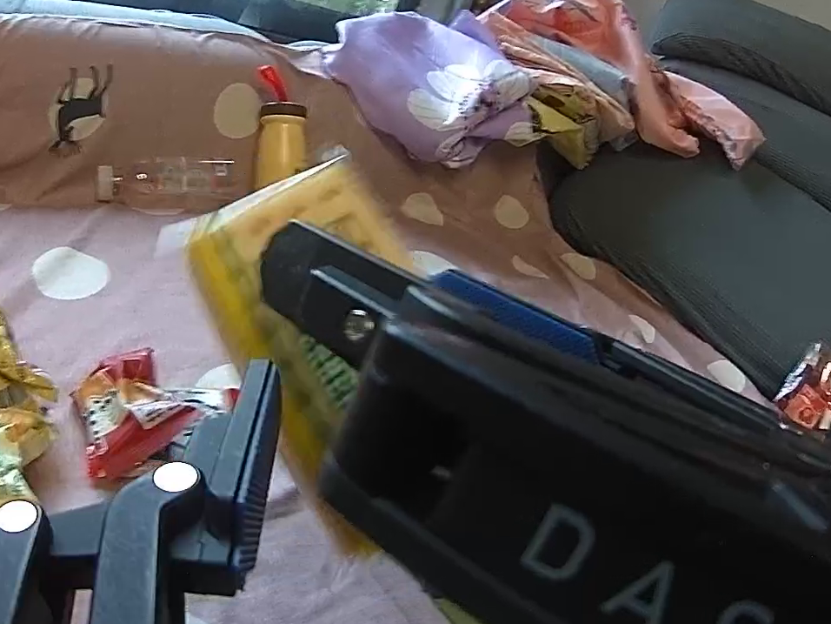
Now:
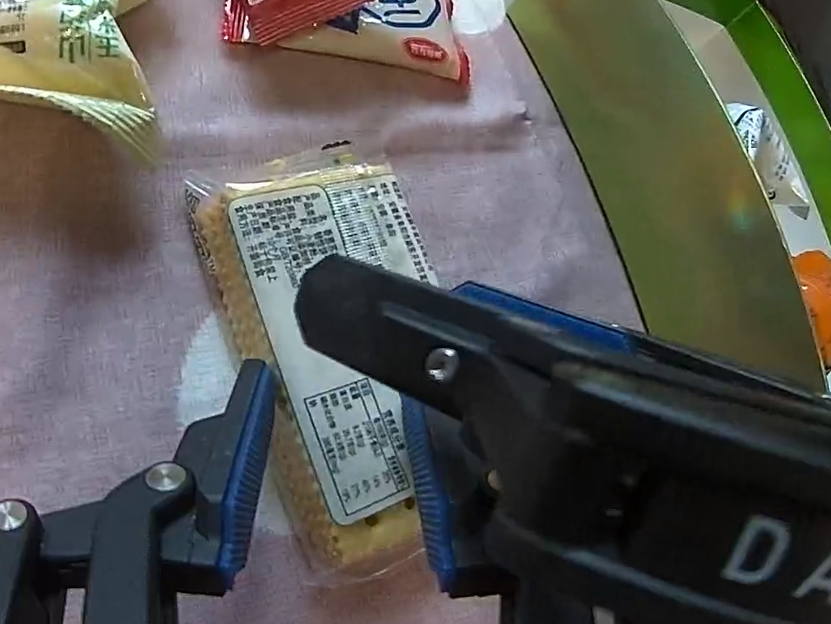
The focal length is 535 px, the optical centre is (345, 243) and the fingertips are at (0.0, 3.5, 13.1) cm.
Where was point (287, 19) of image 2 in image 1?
[121, 462]
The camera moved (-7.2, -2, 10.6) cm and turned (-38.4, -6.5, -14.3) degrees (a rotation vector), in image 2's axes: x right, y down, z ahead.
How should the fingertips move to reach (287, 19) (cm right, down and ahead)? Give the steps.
Same point in image 1: (121, 462)
Lens distortion: too large to triangulate
Estimated depth ≈ 16.1 cm
Right of the camera ≈ -1.9 cm
Down from the camera ≈ -7.2 cm
Offset = (right, down, depth) - fingertips = (-1.9, -7.2, 16.1) - (0.0, 3.5, 13.1) = (-1.9, -10.7, 3.0) cm
Is that point where the fingertips would close? no
